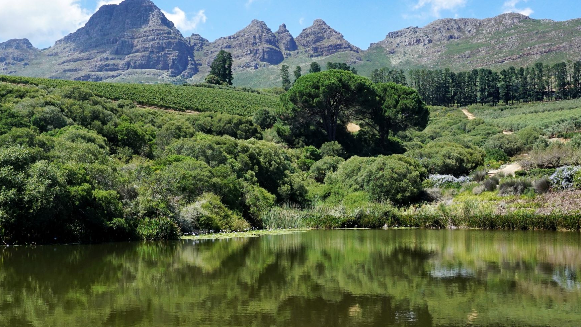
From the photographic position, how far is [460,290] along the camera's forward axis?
39.2 feet

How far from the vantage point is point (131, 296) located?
11.0m

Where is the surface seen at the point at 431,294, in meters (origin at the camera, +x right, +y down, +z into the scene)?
(3.02, 2.80, 11.42)

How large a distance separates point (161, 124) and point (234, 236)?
26764 millimetres

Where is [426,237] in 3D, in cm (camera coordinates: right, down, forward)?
(702, 383, 2758)

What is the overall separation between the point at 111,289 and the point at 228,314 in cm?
388

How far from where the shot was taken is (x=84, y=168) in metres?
26.8

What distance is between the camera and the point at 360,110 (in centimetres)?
6944

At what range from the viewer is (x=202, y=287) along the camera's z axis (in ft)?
40.4

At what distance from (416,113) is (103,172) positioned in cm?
5031

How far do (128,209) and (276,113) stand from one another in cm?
4269

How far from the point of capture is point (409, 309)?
990cm

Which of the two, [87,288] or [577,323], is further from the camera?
[87,288]

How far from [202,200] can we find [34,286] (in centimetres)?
1753

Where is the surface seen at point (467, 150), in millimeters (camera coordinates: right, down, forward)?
(18702, -1348, 56726)

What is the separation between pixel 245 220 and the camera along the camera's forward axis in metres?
32.9

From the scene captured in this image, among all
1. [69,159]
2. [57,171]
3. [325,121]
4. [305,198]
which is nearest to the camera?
[57,171]

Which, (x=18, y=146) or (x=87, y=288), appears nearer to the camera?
(x=87, y=288)

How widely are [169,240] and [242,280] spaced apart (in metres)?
14.3

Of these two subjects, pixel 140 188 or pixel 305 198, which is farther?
pixel 305 198

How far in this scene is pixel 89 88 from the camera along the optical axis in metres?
70.9

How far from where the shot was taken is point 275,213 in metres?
35.4

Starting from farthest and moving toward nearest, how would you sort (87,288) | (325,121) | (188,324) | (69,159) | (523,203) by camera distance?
(325,121), (523,203), (69,159), (87,288), (188,324)
